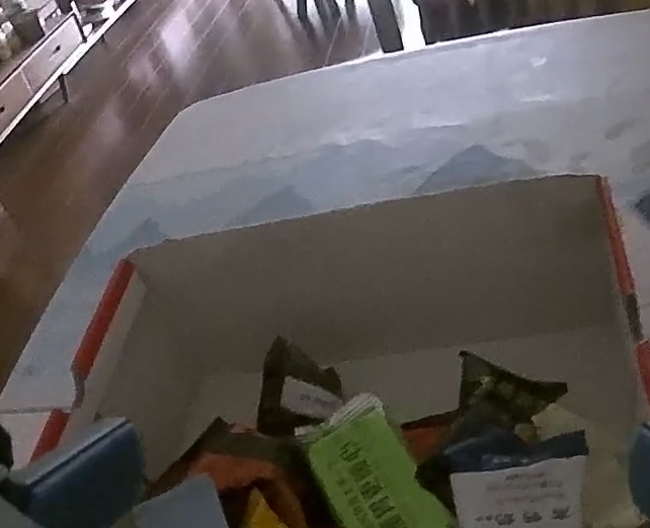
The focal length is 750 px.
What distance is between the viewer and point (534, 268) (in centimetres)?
40.6

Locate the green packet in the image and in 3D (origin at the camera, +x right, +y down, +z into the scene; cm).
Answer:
(371,494), at (1.9, 10.2, 32.5)

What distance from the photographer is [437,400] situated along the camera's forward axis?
42.0 centimetres

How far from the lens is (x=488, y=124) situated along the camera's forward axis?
0.644 meters

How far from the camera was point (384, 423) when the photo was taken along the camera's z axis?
0.348 m

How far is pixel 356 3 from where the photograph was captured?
3293 millimetres

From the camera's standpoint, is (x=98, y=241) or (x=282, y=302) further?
(x=98, y=241)

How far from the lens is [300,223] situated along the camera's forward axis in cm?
41.2

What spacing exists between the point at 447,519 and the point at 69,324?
396 millimetres

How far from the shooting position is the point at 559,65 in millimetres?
694

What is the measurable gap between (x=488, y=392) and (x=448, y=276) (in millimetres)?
99

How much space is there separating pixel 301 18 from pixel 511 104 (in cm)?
281.7

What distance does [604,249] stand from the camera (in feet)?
1.280

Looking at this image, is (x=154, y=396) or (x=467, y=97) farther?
(x=467, y=97)

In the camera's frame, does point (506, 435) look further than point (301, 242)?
No

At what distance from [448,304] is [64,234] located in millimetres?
2101

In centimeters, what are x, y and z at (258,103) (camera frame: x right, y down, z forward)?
(-7.4, -17.6, 81.8)

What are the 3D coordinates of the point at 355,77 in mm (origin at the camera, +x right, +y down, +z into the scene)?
(32, -201, 797)
